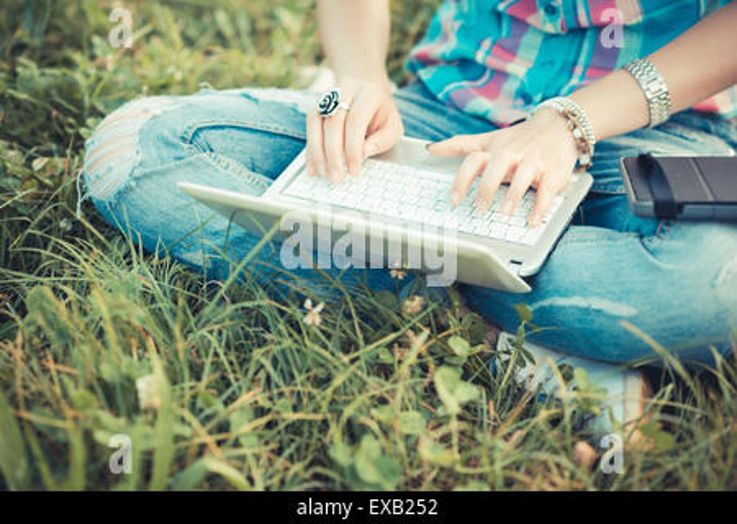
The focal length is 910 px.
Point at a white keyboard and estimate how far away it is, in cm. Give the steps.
Pixel: (421, 202)
Endpoints: (297, 179), (546, 225)
Span in pixels = sqrt((546 - 297)^2 + (225 - 179)^2) = 253 px
Physical span: about 23.2 cm
Depth = focal length * physical span / span in pixels = 910 * 23.2 / 253 = 83.4 cm
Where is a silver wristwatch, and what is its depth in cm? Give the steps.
Pixel: (652, 89)
Endpoints: (639, 59), (665, 120)
Span in pixels = sqrt((665 - 639)^2 + (120 - 59)^2) = 66 px
Physical span: about 6.1 cm
Depth = focal length * physical span / span in pixels = 910 * 6.1 / 66 = 84.1 cm
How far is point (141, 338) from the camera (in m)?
0.783
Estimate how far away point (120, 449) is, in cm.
69.9
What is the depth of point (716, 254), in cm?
76.9
